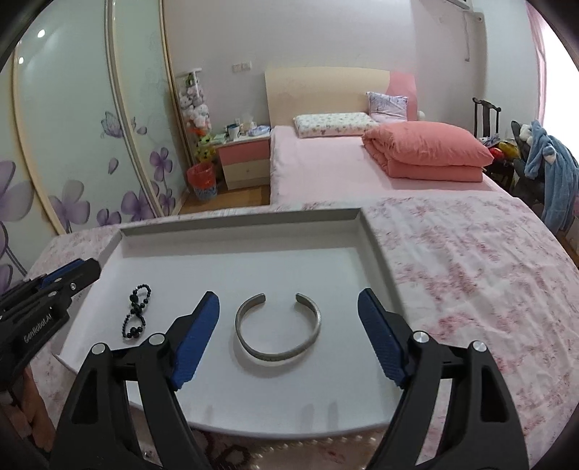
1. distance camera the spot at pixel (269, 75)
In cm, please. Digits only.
161.0
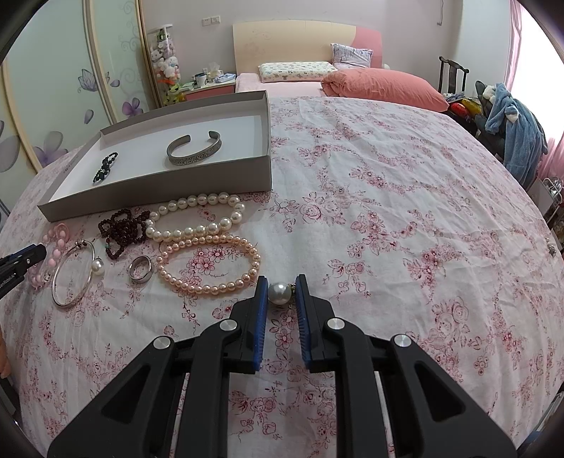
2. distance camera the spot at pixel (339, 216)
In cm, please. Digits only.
16.4
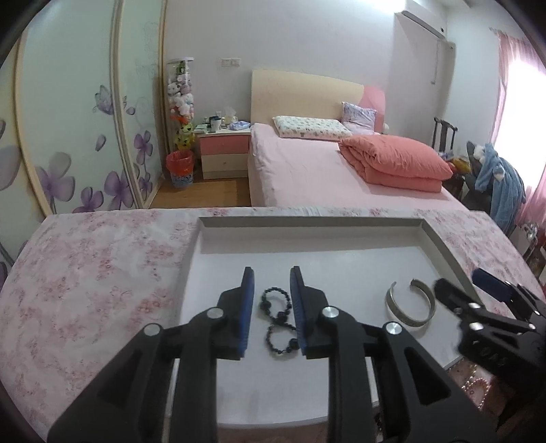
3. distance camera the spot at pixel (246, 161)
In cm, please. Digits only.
183.8
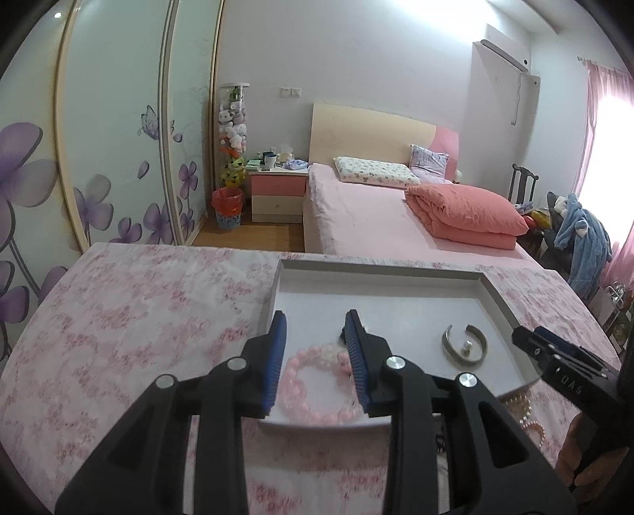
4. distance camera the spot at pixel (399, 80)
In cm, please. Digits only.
168.5
